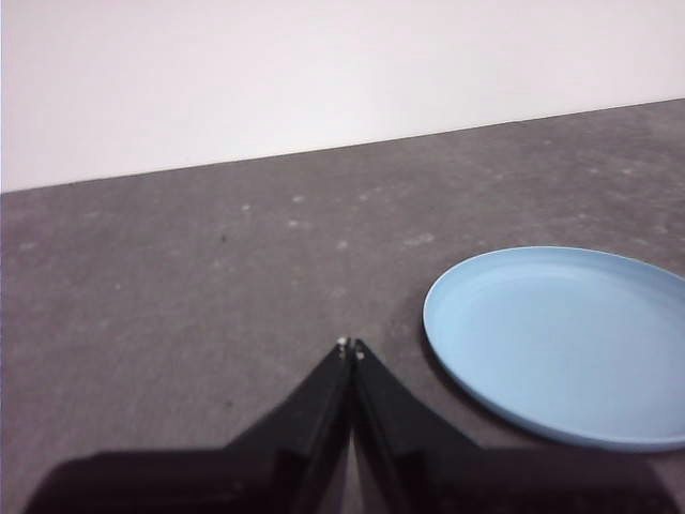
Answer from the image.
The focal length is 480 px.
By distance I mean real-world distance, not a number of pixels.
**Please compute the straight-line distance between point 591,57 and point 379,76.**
38.4 cm

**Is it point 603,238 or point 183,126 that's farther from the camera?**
point 183,126

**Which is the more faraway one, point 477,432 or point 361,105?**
point 361,105

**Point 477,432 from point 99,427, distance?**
22.7 cm

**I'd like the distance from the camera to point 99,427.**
29.8 cm

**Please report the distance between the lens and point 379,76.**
76.6 cm

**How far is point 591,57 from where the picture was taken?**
84.4 cm

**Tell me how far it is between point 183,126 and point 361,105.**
27.5 cm

